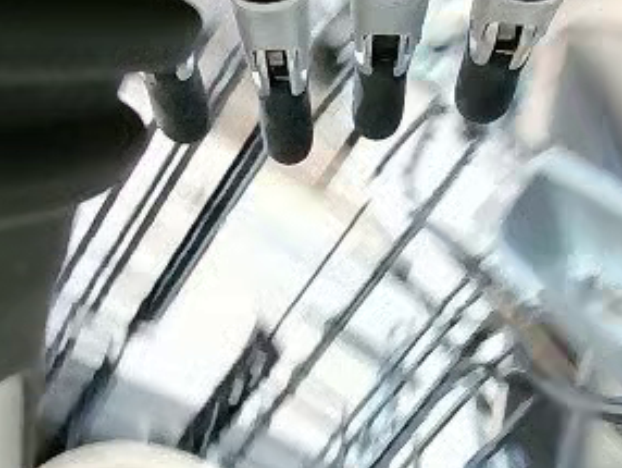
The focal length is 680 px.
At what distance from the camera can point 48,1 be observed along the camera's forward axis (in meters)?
0.06

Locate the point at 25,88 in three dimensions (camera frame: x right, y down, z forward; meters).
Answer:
(-0.024, -0.012, 0.059)

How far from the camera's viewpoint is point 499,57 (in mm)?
154

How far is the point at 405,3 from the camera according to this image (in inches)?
5.82

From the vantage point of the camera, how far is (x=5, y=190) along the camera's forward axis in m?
0.06

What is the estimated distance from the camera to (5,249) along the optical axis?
6.4 cm

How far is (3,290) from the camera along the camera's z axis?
65 millimetres

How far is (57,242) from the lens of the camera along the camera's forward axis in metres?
0.07

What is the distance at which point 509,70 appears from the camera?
15.9 centimetres

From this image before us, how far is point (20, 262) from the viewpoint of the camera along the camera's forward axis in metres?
0.07
